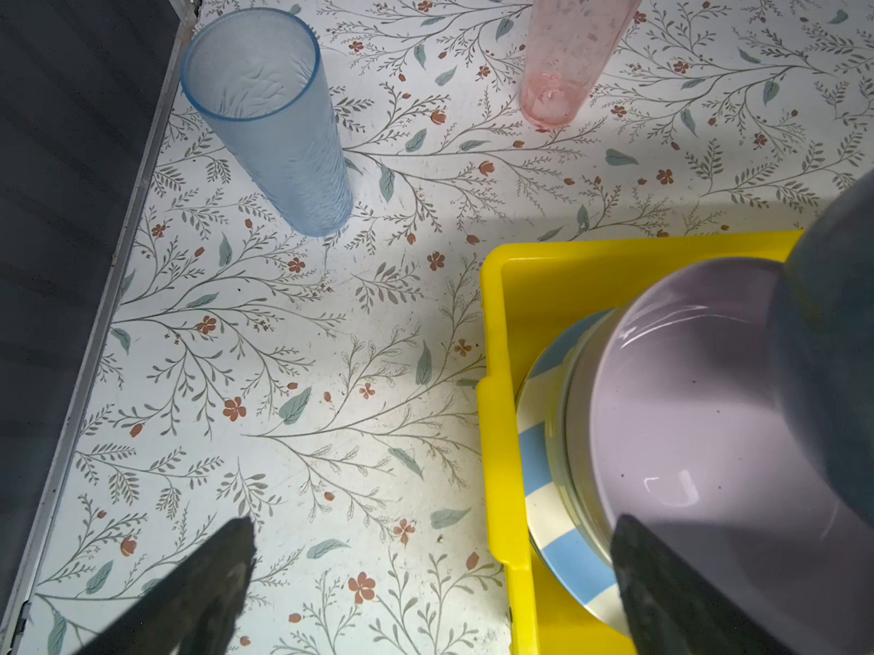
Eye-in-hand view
Operator: Someone directly in front of the camera, looking back at it, wants to face the lilac bowl located at (x=698, y=408). Should they turn right or left?
Robot: left
Operator: Seen from the camera, would moving leftward make the gripper's sideways miss of the blue tumbler located at (x=272, y=124) worse?
Robot: no
Operator: Of the blue tumbler located at (x=272, y=124) or the pink tumbler located at (x=567, y=61), which would a right-moving sweep hit last?
Robot: the pink tumbler
Operator: Which way should the gripper move sideways to bump into the pink tumbler located at (x=567, y=61), left or right, from the camera's view?
Robot: right
